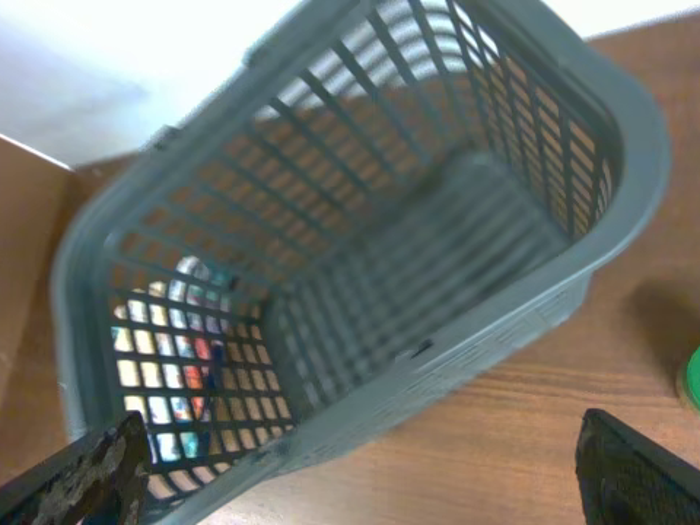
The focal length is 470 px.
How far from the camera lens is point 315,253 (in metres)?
0.608

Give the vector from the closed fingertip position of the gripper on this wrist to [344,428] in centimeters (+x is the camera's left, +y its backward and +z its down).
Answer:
(0.6, -16.7, 5.7)

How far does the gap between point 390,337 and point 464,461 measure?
0.149 metres

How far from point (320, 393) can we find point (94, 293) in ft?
0.858

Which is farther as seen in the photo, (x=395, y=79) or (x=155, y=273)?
(x=155, y=273)

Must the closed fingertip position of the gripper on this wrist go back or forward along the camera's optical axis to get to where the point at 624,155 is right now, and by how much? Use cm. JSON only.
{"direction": "forward", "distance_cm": 12.8}

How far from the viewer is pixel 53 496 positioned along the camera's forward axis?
0.066 m

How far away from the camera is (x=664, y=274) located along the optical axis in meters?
0.439

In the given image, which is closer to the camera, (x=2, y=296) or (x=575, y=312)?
(x=575, y=312)

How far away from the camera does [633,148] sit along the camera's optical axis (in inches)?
8.70

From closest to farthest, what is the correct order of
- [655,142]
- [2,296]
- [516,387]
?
[655,142] → [516,387] → [2,296]

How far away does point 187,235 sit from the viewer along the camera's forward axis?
506mm

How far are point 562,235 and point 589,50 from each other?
0.813ft

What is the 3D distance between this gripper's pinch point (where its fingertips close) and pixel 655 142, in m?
0.208

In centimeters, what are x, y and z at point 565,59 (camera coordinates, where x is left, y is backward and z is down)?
(-11.8, -25.4, -11.2)

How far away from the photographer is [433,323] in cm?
51.2

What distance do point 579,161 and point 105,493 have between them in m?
0.316

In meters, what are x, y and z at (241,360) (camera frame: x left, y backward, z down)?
(0.124, -0.546, 0.113)

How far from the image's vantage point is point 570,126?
28.6 cm

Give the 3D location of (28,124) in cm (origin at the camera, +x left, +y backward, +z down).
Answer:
(60.1, -89.9, -25.8)

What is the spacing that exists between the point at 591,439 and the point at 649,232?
18.18 inches

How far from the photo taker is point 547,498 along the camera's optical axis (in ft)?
1.423

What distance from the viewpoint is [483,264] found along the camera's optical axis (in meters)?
0.503

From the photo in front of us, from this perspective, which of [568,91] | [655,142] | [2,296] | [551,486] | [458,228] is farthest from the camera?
[2,296]

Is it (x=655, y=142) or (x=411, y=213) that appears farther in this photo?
(x=411, y=213)

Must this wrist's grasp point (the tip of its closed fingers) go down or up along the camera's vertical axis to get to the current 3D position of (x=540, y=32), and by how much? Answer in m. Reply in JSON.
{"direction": "up", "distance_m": 0.168}

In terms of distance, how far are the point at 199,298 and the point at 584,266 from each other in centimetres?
43.1
